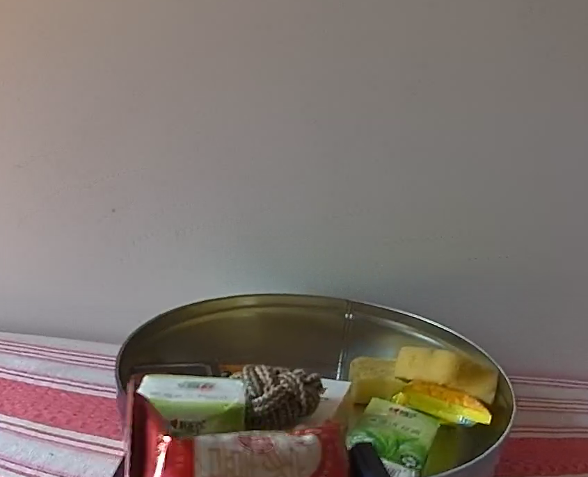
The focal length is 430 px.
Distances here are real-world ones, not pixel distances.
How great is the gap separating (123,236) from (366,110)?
0.783 feet

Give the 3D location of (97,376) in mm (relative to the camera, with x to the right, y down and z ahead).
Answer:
(-175, 118, 339)

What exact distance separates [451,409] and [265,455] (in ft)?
0.643

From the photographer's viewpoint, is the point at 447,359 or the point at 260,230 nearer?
the point at 447,359

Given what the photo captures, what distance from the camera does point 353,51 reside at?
337mm

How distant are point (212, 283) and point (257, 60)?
0.657ft

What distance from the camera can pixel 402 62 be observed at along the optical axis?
33.9 centimetres

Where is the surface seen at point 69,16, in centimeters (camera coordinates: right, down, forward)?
(-20.2, -23.3, 33.8)

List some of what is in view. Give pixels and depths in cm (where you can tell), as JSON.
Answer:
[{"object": "tin", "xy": [476, 460], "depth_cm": 16.9}, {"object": "knotted rope ball", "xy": [278, 393]}]

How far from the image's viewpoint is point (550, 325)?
385 mm

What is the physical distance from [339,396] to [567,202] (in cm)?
30.3

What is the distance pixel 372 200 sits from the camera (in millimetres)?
360

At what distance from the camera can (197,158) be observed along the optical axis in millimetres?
356

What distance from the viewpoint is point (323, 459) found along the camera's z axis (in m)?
0.090

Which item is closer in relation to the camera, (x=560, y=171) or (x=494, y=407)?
(x=494, y=407)

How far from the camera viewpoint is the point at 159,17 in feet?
1.091

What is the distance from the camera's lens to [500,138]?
1.156 feet
